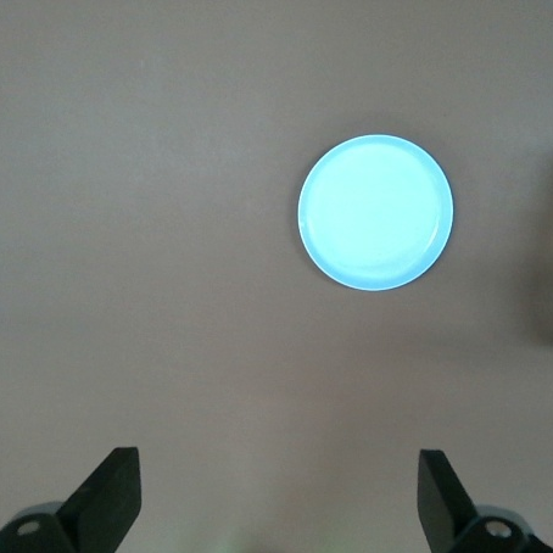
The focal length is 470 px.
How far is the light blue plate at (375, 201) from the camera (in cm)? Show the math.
True size: about 18.6 cm
Edge pixels: (375, 135), (375, 290)
Size in pixels = 290 - 135 = 155 px
Distance = focal length * true size / size in pixels = 470 * 18.6 / 155 = 56.4 cm
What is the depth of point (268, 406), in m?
0.650
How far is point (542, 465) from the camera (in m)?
0.643
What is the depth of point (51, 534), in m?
0.102
